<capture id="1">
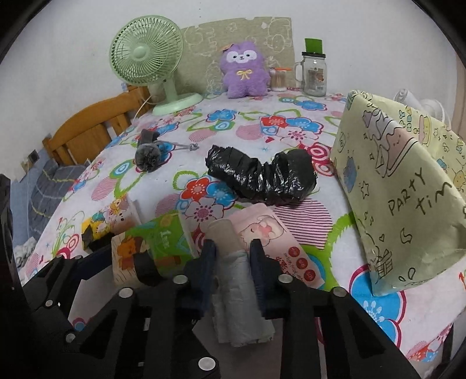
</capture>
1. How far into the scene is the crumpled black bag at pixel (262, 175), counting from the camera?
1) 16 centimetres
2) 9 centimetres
1)
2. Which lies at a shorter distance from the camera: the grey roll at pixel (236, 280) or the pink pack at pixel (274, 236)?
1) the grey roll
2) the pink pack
1)
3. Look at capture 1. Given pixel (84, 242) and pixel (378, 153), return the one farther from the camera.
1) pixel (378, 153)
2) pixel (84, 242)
2)
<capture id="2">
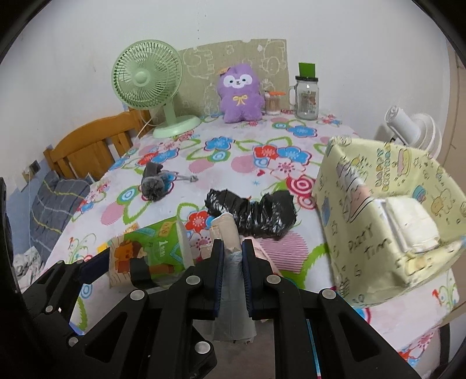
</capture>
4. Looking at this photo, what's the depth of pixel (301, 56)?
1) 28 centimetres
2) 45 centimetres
2)
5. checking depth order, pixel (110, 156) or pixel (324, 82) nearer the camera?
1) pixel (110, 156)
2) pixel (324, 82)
2)
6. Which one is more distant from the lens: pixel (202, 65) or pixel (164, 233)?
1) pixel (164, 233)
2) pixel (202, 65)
2)
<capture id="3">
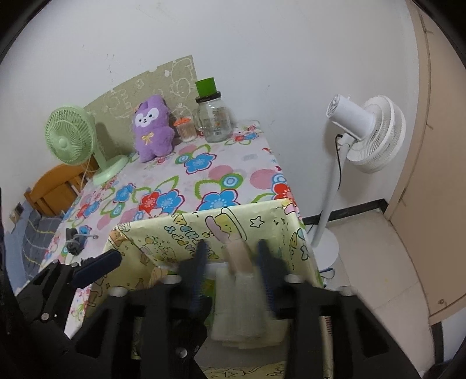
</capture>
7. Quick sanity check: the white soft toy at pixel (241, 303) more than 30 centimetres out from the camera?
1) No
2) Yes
1)
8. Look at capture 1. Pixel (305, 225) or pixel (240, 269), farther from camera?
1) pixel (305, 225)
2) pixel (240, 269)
1)
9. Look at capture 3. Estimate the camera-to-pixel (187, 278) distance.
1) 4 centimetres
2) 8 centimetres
2)
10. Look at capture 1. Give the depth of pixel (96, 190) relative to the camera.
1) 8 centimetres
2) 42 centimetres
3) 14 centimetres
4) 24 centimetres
4)
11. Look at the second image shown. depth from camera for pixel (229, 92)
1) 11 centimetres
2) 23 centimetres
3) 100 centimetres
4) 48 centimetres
4)
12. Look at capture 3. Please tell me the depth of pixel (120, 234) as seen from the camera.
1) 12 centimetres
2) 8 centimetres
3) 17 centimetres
3)
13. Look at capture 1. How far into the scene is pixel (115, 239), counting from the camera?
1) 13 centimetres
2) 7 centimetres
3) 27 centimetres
1)
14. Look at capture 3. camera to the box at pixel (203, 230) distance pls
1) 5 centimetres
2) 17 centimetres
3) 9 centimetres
2)
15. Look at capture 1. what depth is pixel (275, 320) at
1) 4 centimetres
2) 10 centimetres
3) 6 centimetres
2)
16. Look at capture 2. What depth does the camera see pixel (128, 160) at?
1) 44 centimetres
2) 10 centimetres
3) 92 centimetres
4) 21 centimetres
1)
